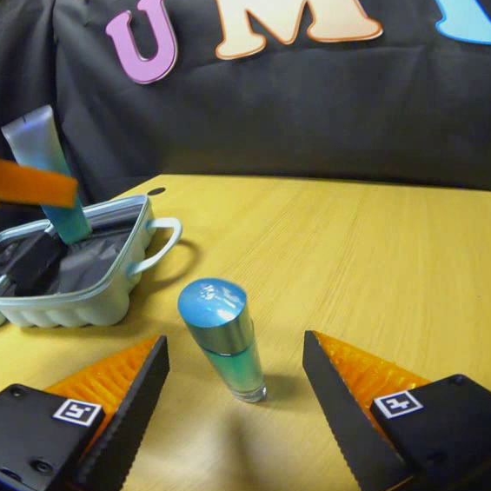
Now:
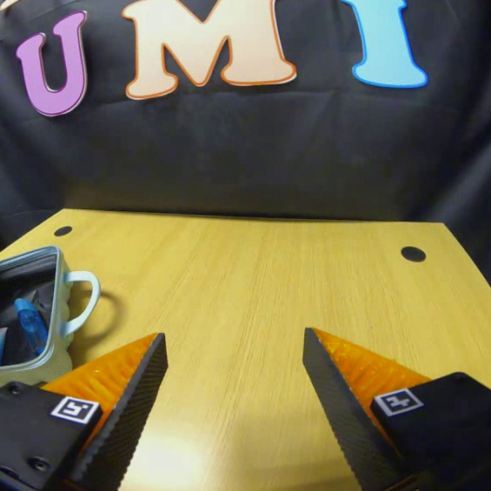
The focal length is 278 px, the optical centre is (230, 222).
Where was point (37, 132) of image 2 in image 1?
[134, 100]
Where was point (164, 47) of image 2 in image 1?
[247, 12]
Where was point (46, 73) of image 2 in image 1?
[137, 45]
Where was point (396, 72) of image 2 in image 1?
[478, 29]
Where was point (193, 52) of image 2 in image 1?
[276, 14]
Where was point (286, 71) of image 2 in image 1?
[371, 28]
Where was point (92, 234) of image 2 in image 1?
[184, 193]
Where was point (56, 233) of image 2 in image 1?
[150, 193]
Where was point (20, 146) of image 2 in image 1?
[116, 115]
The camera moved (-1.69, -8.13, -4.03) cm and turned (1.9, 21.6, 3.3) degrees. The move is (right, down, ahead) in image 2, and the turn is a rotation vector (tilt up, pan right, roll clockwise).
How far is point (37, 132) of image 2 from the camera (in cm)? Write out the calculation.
Match in image 1: (134, 100)
Lens distortion: too large to triangulate
Depth by eye ≈ 65.5 cm
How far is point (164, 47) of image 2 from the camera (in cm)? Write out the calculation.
Match in image 1: (247, 12)
Lens distortion: too large to triangulate
Depth by eye ≈ 49.0 cm
